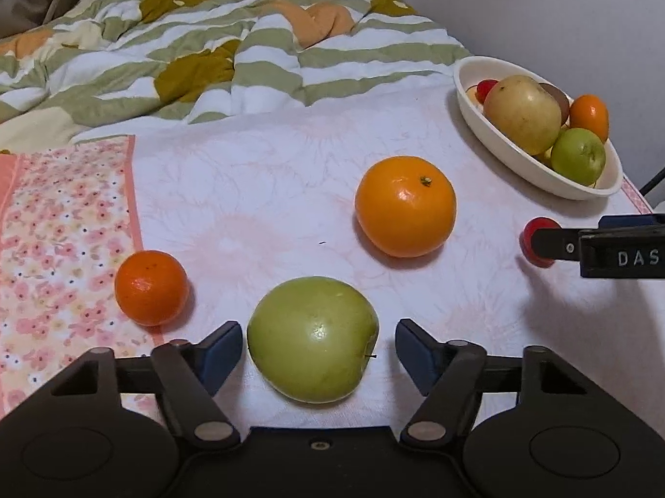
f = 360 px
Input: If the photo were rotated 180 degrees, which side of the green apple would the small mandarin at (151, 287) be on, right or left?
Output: Right.
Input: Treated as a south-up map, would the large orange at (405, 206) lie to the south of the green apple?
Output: Yes.
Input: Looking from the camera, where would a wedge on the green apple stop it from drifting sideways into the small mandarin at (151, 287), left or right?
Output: Left.
